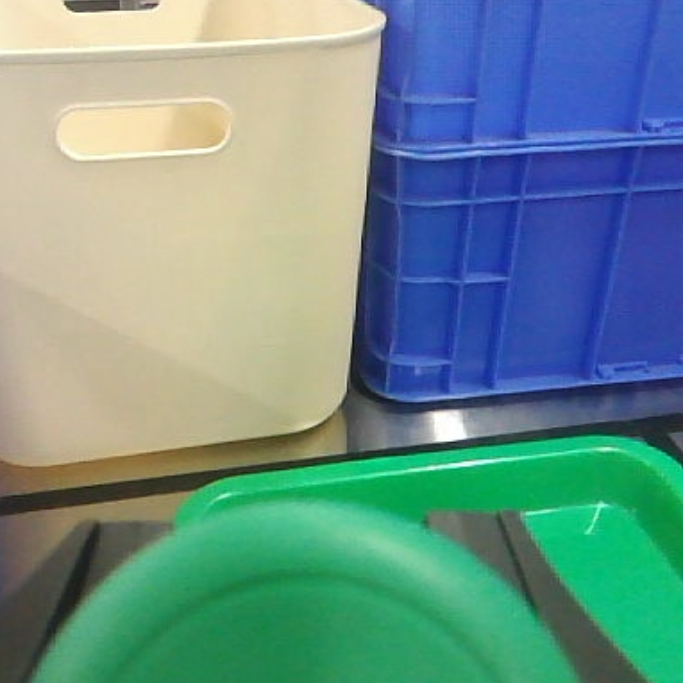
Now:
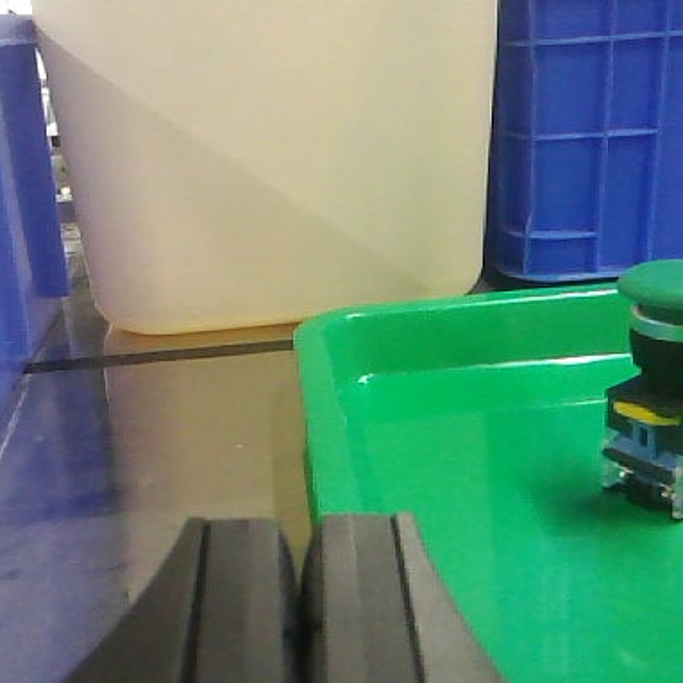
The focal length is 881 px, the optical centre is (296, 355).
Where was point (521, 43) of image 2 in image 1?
[389, 200]
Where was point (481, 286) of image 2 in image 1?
[347, 401]
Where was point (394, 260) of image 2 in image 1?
[265, 400]
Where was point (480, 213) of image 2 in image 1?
[346, 347]
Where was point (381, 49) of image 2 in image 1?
[255, 230]
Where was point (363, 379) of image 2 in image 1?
hidden
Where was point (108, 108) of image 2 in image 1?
out of view
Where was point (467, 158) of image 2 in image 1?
[335, 310]
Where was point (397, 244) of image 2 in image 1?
[269, 387]
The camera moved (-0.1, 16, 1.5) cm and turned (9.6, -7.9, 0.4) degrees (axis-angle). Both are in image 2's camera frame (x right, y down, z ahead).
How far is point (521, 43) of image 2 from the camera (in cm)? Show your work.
Same point in image 1: (389, 200)
Lens distortion: small
Without the rotation = (389, 200) rotated by (-9.6, 7.9, -0.4) degrees = (512, 346)
Shift in y = 346 - 43 = 303 px
Pixels from centre = 346 - 355 = -9 px
Depth = (focal length * move down - pixels from centre * move ahead) / shift = (881 * 16 - (-9) * 1.5) / 303 = (14096 - (-13.5)) / 303 = 14109.5 / 303 = 46.6 cm
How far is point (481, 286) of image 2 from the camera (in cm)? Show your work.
Same point in image 1: (347, 401)
Lens distortion: small
Without the rotation = (347, 401) rotated by (-9.6, 7.9, -0.4) degrees = (474, 553)
Shift in y = 553 - 286 = 267 px
Pixels from centre = 553 - 355 = 198 px
Depth = (focal length * move down - pixels from centre * move ahead) / shift = (881 * 16 - 198 * 1.5) / 267 = (14096 - 297) / 267 = 13799 / 267 = 51.7 cm
